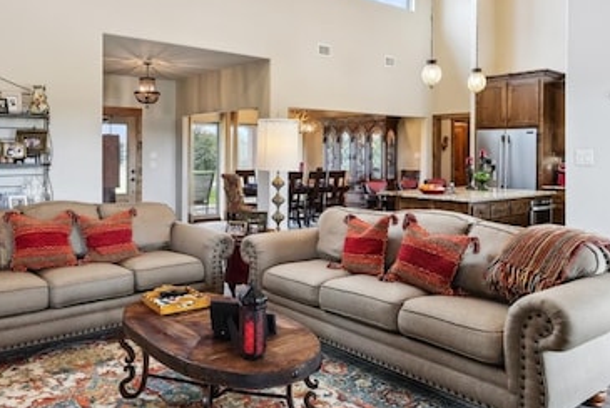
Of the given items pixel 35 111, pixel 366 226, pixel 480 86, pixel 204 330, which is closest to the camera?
pixel 204 330

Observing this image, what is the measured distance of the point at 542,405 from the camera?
2633mm

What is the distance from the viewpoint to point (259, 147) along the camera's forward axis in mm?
4686

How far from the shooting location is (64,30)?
5.14 meters

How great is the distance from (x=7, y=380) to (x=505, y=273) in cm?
291

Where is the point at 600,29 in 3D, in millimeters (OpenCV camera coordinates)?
(2376, -1434, 4584)

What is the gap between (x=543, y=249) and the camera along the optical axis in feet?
10.3

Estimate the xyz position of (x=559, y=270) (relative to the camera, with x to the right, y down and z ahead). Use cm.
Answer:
(130, 33, 303)

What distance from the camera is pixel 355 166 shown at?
12.4 m

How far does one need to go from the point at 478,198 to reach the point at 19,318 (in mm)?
4600

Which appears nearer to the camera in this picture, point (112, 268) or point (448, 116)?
point (112, 268)

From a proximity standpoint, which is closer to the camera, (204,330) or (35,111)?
(204,330)

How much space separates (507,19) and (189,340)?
8761mm

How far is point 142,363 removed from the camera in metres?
3.13

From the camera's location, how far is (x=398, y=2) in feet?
30.3

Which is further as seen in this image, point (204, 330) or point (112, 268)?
point (112, 268)

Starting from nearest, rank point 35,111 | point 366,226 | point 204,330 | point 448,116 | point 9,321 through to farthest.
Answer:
point 204,330, point 9,321, point 366,226, point 35,111, point 448,116

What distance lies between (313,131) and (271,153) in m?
8.27

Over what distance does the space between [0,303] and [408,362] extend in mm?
2439

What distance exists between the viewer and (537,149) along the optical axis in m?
8.25

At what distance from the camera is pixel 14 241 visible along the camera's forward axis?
368cm

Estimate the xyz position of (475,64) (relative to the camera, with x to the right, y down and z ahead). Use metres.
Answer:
(2.81, -2.36, 9.24)

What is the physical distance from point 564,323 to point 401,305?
35.4 inches
